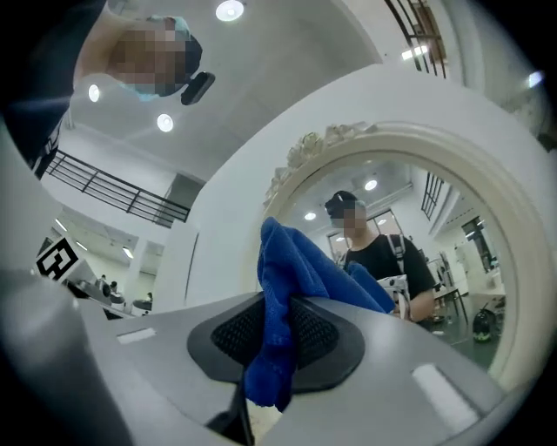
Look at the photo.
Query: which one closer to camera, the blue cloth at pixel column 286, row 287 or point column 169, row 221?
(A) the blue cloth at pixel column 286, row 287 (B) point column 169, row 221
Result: (A)
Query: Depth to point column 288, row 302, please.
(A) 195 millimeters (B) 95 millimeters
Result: (B)
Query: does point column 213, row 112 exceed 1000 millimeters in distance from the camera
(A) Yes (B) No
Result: (A)
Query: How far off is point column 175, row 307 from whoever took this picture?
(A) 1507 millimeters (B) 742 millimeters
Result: (B)
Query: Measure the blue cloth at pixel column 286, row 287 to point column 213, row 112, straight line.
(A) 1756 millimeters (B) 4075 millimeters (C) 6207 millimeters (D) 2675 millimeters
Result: (B)
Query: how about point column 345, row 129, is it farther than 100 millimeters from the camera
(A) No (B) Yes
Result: (B)
